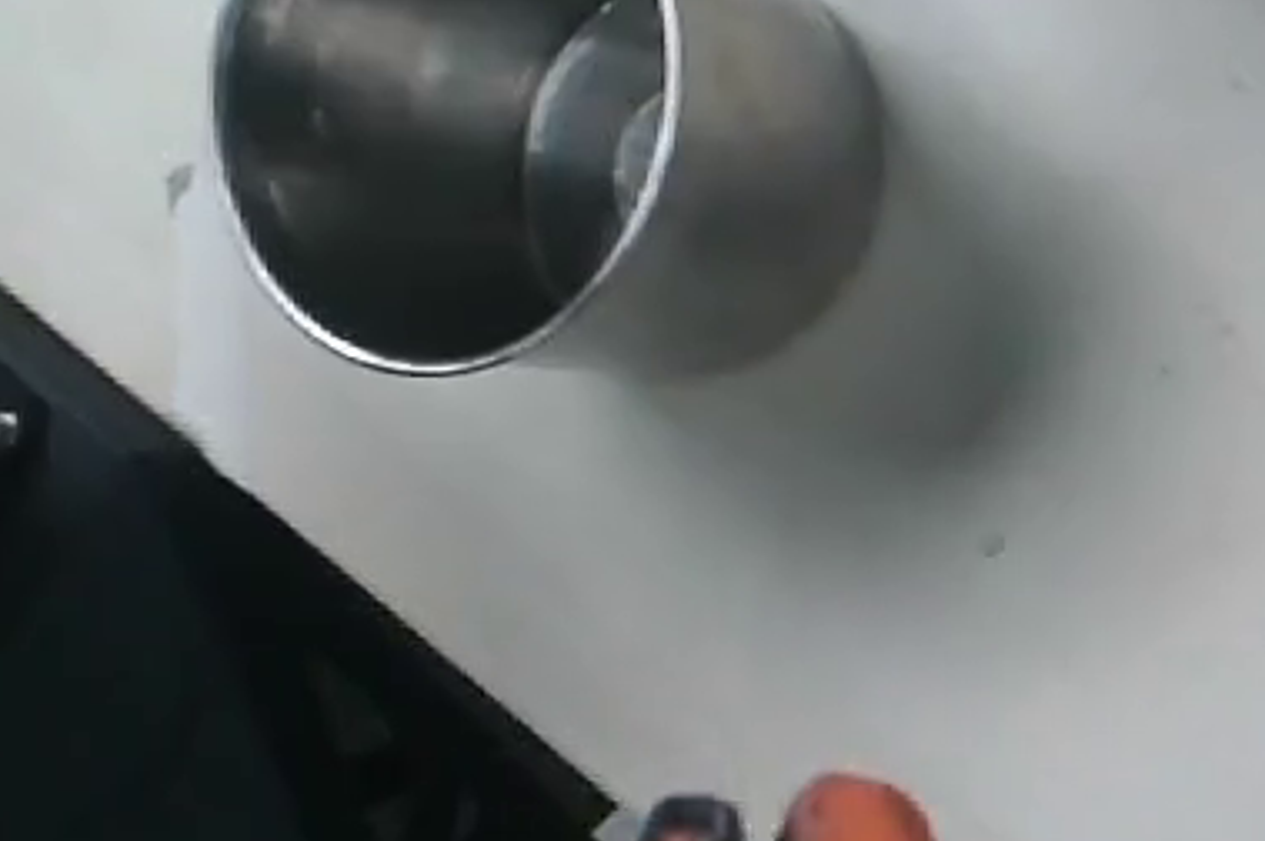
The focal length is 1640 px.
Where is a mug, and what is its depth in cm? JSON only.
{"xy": [719, 145], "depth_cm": 23.7}
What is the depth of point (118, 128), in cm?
38.3
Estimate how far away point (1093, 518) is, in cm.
27.9
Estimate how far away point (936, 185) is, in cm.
29.2
